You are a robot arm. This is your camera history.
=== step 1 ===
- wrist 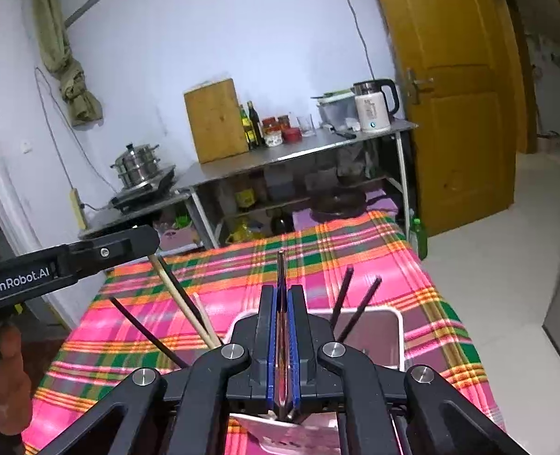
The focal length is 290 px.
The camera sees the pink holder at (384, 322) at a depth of 22 cm.
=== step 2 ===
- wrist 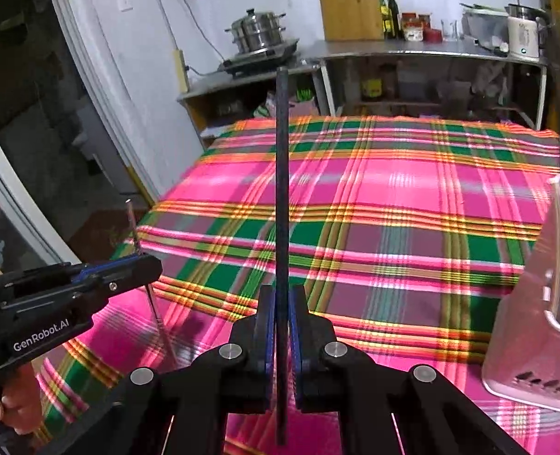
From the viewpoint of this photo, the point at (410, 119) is 48 cm away.
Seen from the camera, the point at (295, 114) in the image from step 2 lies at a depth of 119 cm.
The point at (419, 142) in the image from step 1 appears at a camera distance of 129 cm.
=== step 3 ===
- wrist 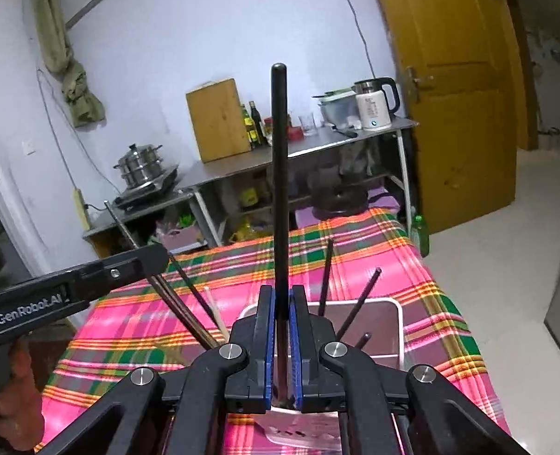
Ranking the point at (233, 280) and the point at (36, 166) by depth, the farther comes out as the point at (36, 166).
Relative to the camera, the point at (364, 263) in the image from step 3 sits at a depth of 49 cm.
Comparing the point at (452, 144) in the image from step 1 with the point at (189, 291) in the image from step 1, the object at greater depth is the point at (452, 144) in the image from step 1.
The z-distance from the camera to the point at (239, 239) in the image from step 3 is 161 cm.
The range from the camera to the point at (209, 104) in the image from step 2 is 143 cm.
